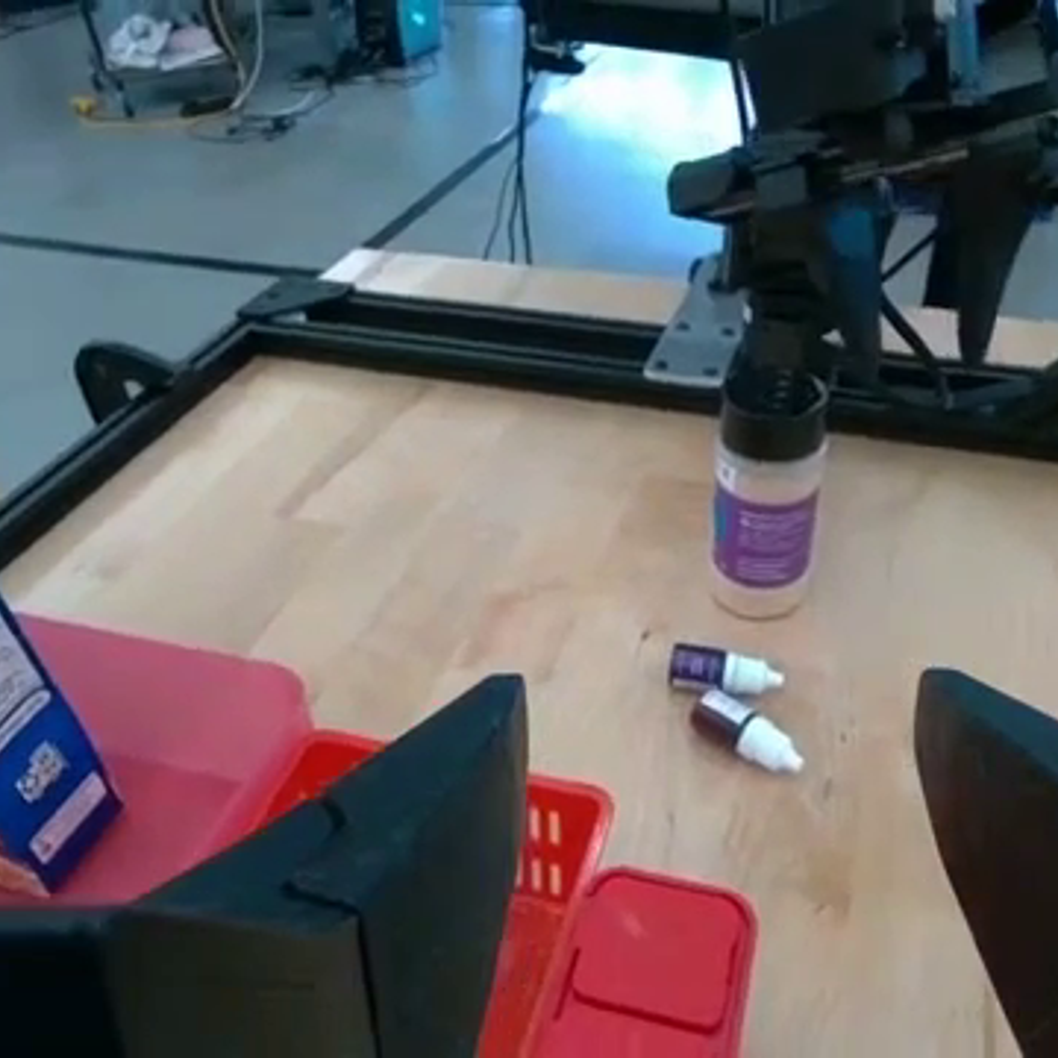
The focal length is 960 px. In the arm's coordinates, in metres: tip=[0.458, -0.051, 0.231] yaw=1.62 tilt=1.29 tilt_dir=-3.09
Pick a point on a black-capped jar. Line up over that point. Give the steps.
Black-capped jar: pixel (765, 506)
Spot straight below the gripper: below the image
Error right in the image ≈ 0.049 m
Error up in the image ≈ 0.261 m
Image right, in the arm's axes = (cos(yaw), sin(yaw)) = (cos(1.62), sin(1.62)) = (-0.049, 0.999)
Image up, in the arm's axes = (-sin(yaw), cos(yaw)) = (-0.999, -0.049)
Move = error right × image right + error up × image up = 0.049 × (-0.049, 0.999) + 0.261 × (-0.999, -0.049) = (-0.263, 0.036) m
Goal = tip + move = (0.458, -0.051) + (-0.263, 0.036) = (0.195, -0.015) m
Distance to move = √((-0.263)² + 0.036²) = 0.265 m
Lined up already (within 0.02 m)? 0.265 ≥ 0.02, so no
